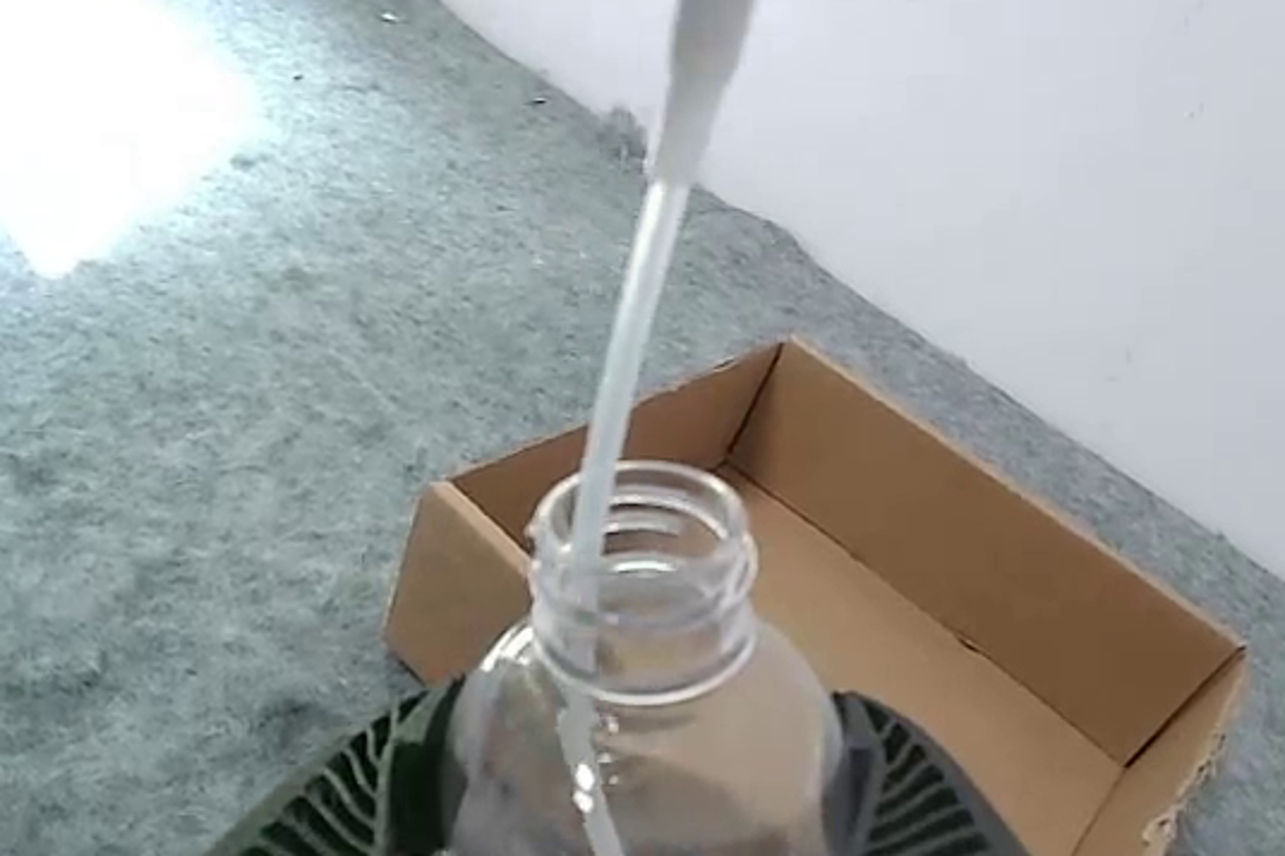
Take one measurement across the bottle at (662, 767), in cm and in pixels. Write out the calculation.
Actual size ≈ 4.4 cm
Opposite edges: (447, 767), (871, 767)
Size in pixels = 871 − 447 = 424 px
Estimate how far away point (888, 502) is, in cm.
30.0
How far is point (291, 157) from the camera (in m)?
0.387
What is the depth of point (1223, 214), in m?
0.361
